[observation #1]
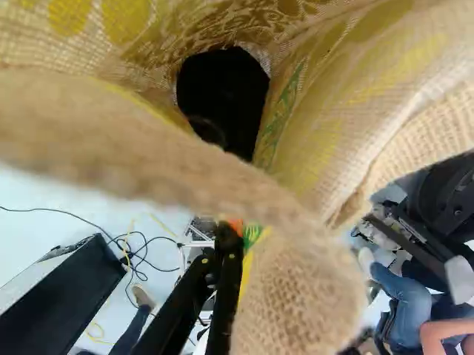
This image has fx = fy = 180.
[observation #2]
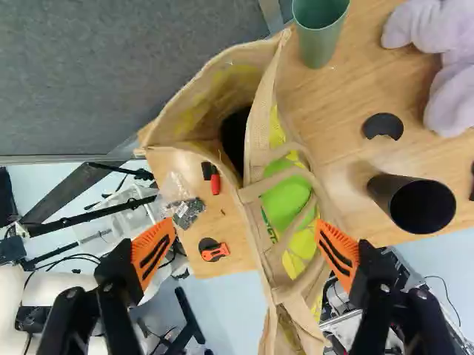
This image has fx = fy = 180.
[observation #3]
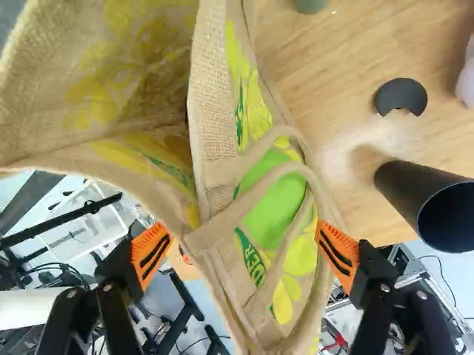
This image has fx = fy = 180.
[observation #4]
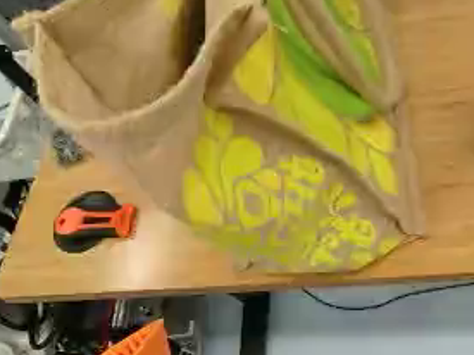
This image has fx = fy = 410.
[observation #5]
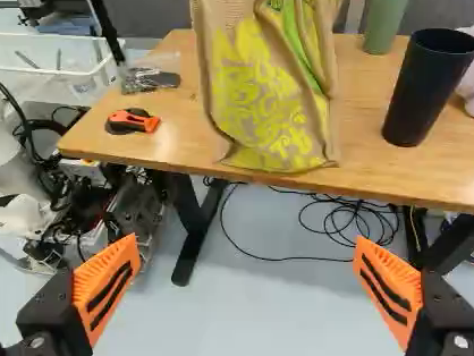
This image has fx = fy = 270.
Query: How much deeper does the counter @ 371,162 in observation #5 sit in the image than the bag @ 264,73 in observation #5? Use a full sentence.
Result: The counter @ 371,162 in observation #5 is farther from the camera than the bag @ 264,73 in observation #5 by 13.5 cm.
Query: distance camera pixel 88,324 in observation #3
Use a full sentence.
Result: From the lens, pixel 88,324 in observation #3 is about 7.5 cm away.
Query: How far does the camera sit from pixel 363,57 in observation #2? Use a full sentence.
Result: Relative to the camera, pixel 363,57 in observation #2 sits at a depth of 38.8 cm.
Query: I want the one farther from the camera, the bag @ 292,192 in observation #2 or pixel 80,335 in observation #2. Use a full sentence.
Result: Ranking the bag @ 292,192 in observation #2 and pixel 80,335 in observation #2 by depth, the farther comes out as the bag @ 292,192 in observation #2.
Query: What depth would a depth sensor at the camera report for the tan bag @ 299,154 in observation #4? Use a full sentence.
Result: The depth of the tan bag @ 299,154 in observation #4 is 31.3 cm.
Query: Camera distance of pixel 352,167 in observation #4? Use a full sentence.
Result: The range from the camera to pixel 352,167 in observation #4 is 33.3 cm.
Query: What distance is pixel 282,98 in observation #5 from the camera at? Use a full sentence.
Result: The range from the camera to pixel 282,98 in observation #5 is 34.0 cm.
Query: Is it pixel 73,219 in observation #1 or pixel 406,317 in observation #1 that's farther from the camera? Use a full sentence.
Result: Between pixel 73,219 in observation #1 and pixel 406,317 in observation #1, the one lying at greater depth is pixel 73,219 in observation #1.
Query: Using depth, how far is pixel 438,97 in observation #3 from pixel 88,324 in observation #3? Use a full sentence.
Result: A string stretched from pixel 438,97 in observation #3 to pixel 88,324 in observation #3 would measure 48.0 cm.
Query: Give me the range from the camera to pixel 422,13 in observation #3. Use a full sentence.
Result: The estimated depth of pixel 422,13 in observation #3 from the camera is 24.8 cm.
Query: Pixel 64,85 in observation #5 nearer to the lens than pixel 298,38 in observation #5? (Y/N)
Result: N.
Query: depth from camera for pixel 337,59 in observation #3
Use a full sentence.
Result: In camera coordinates, pixel 337,59 in observation #3 has a depth of 30.2 cm.
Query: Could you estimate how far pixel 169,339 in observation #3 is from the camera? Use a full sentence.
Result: Pixel 169,339 in observation #3 sits 137.6 cm from the camera.
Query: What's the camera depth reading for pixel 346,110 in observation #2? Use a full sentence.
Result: The camera is separated from pixel 346,110 in observation #2 by 41.9 cm.
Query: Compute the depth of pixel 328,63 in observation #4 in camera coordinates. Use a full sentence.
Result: Seen from the camera, pixel 328,63 in observation #4 lies at a depth of 36.8 cm.
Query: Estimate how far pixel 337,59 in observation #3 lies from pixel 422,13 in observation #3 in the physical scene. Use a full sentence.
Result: The real-world distance between pixel 422,13 in observation #3 and pixel 337,59 in observation #3 is approximately 12.9 cm.
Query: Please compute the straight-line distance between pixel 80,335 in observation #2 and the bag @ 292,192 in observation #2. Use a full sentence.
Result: The bag @ 292,192 in observation #2 lies at a distance from pixel 80,335 in observation #2 of about 35.0 cm.
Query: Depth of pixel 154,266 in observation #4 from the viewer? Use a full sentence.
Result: The range from the camera to pixel 154,266 in observation #4 is 49.8 cm.
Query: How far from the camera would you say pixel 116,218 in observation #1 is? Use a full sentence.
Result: The estimated depth of pixel 116,218 in observation #1 from the camera is 119.1 cm.
